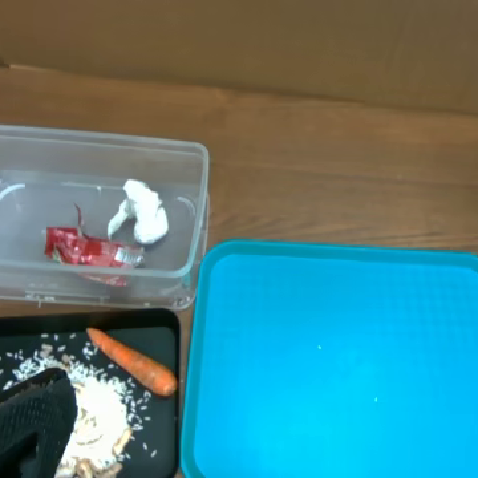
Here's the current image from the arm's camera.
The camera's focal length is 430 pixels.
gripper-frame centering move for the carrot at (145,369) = 0.15 m to the left; 0.27 m down
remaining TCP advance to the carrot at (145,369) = 0.30 m
